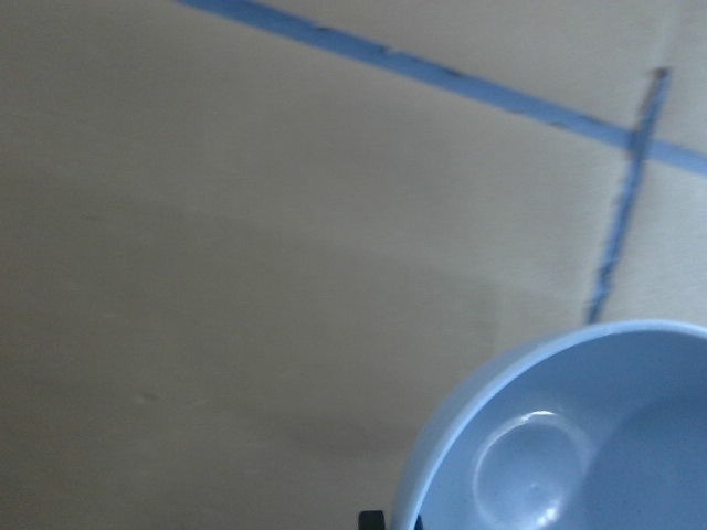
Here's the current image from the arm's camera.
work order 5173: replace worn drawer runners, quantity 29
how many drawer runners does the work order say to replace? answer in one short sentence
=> it says to replace 29 drawer runners.
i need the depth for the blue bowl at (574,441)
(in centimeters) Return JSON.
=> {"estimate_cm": 19.9}
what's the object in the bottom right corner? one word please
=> bowl
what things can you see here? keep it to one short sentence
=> there's a bowl on a plain brownish-grey surface with strips of blue tape or lines on it.
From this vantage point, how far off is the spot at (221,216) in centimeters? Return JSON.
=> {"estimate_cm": 21.0}
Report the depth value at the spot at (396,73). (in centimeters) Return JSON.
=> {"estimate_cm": 22.1}
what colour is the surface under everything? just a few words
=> dull brownish grey
